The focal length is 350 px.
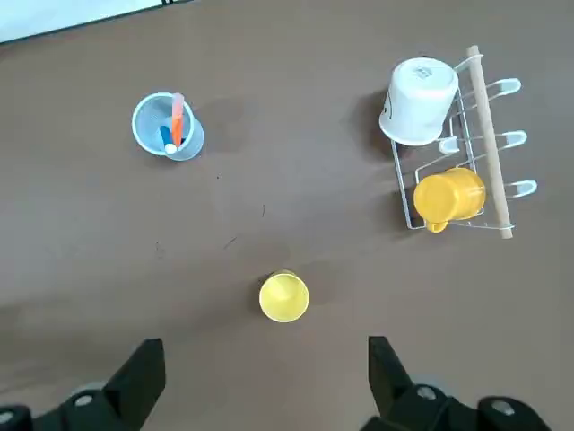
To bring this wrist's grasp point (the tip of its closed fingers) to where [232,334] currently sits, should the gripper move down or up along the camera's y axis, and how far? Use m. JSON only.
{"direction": "down", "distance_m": 0.154}

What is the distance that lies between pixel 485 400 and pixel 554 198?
2.217 ft

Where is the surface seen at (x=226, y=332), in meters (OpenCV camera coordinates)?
(-0.110, 0.206, 0.618)

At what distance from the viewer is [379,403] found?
0.389ft

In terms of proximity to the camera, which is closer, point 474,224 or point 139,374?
point 139,374

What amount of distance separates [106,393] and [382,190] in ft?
1.839

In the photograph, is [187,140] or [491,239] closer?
[187,140]

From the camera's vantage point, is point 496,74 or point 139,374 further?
point 496,74

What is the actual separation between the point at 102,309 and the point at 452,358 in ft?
2.080

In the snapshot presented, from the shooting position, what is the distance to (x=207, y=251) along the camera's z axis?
2.001 ft

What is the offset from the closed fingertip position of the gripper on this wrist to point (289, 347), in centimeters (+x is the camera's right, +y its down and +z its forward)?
(1.0, 17.8, 46.5)

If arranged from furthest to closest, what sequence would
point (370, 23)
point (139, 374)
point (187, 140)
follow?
point (370, 23), point (187, 140), point (139, 374)

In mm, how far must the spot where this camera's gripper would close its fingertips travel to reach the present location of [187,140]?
409

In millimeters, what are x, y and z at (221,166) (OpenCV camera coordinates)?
(-115, -88, 603)

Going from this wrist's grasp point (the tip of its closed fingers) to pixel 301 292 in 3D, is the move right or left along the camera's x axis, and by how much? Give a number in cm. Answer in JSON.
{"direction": "right", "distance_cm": 3.1}

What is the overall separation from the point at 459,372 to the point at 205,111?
0.650 meters

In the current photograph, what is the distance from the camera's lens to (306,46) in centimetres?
59.6

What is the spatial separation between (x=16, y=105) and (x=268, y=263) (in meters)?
0.512

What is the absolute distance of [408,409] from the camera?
8.9 cm

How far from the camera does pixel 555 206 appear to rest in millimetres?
616

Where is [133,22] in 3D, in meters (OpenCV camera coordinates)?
(-0.265, -0.333, 0.590)

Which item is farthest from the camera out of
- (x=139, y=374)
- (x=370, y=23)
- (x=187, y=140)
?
(x=370, y=23)

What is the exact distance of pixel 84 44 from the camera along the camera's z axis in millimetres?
590

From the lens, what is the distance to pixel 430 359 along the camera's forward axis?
0.625 metres

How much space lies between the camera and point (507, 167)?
0.611m

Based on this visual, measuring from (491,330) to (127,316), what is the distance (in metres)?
0.655

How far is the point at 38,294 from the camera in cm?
60.8
